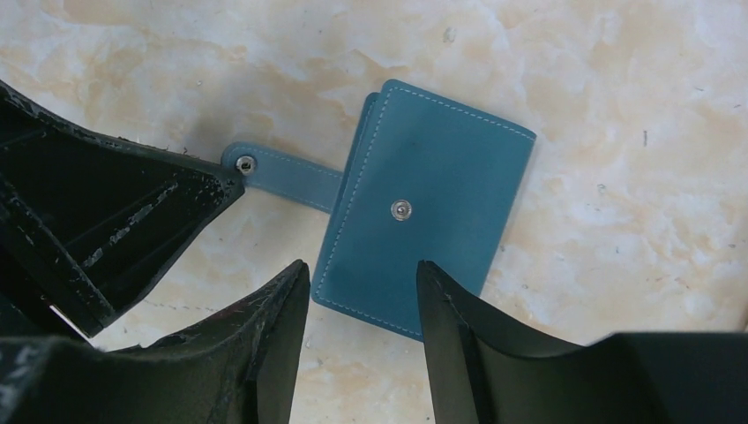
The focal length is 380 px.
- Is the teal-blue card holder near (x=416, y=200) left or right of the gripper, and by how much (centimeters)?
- Right: 2.3 centimeters.
